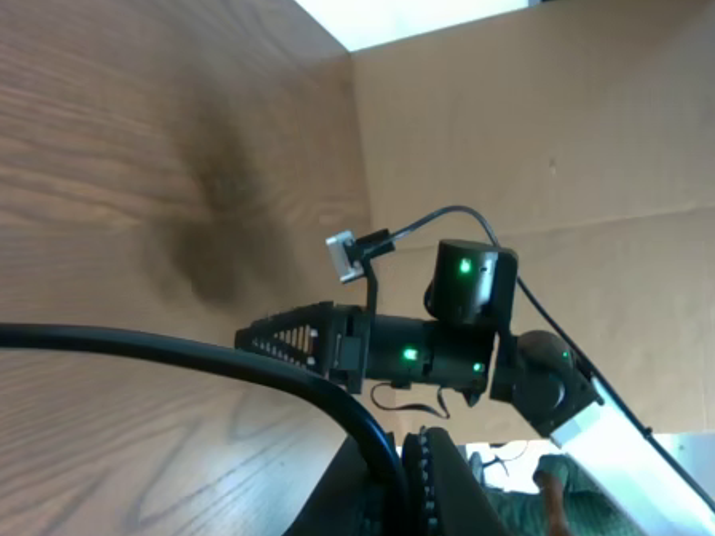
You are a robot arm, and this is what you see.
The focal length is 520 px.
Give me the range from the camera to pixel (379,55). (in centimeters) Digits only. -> 103.5
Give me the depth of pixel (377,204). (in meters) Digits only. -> 1.066
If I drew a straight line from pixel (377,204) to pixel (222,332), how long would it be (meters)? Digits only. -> 0.587
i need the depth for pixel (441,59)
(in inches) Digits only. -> 39.2
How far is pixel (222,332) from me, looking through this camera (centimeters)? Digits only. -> 54.3
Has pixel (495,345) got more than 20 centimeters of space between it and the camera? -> yes
